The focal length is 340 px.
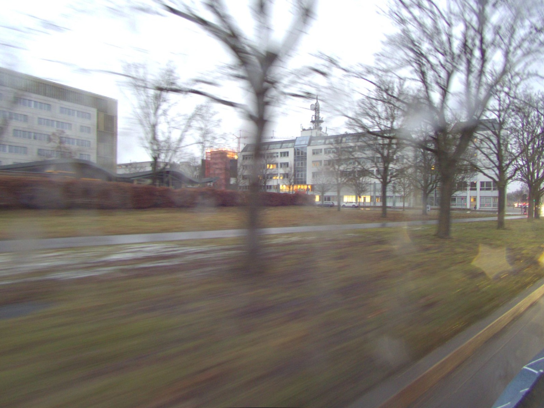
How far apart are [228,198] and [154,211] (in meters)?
11.6

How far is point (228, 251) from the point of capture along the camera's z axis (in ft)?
28.3

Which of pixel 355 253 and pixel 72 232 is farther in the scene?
pixel 72 232

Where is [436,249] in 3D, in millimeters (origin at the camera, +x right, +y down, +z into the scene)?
(4806, 1289, 10022)

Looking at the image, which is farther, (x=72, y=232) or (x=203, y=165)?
(x=203, y=165)

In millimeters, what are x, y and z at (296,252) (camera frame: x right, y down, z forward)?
(638, 1208, 8719)

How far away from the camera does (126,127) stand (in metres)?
9.14

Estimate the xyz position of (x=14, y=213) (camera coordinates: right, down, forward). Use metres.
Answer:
(-15.35, 0.54, 19.70)

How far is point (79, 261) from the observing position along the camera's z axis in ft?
23.7

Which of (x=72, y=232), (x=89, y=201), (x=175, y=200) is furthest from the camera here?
(x=175, y=200)

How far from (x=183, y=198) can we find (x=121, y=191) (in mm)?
6579

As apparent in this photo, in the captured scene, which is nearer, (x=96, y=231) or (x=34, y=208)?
(x=96, y=231)

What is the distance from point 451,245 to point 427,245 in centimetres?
89

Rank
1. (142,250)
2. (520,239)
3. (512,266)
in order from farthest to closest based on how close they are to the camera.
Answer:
1. (520,239)
2. (142,250)
3. (512,266)

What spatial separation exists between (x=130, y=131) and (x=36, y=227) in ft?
26.1

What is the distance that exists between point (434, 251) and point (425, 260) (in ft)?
5.92

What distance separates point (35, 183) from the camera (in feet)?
69.5

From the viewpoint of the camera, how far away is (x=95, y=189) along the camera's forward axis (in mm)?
24406

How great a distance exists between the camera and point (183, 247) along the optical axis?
9119mm

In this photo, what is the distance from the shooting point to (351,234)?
13652mm

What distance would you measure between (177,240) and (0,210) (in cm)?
1607

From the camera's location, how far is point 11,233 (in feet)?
37.8

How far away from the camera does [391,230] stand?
16.4 metres
